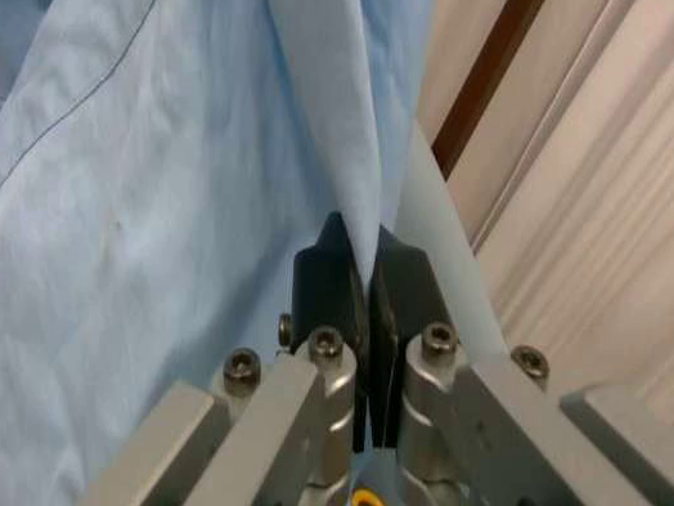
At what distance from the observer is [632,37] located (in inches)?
32.13

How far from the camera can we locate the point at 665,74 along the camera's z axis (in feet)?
2.673

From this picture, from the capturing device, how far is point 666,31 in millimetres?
783

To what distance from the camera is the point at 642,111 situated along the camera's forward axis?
819 millimetres

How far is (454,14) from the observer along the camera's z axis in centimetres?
76.1

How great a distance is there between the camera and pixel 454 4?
750 mm

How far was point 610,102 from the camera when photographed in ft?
2.778
